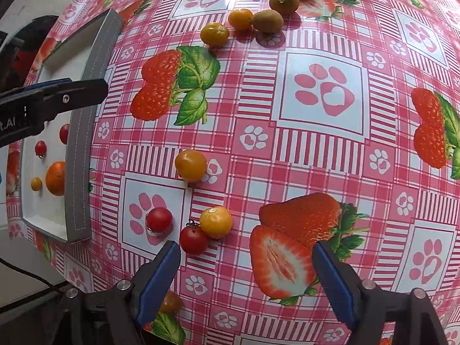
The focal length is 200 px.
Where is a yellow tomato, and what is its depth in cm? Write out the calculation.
Location: (215, 222)
Endpoints: (201, 230), (231, 215)
Apparent span = √((231 - 201)² + (230 - 215)²) = 34 px
Physical span ≈ 2.2 cm
Depth = focal length · physical span / apparent span = 200 · 2.2 / 34 = 12.9 cm
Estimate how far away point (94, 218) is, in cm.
16.9
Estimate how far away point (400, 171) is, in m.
0.122
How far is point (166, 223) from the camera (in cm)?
14.2
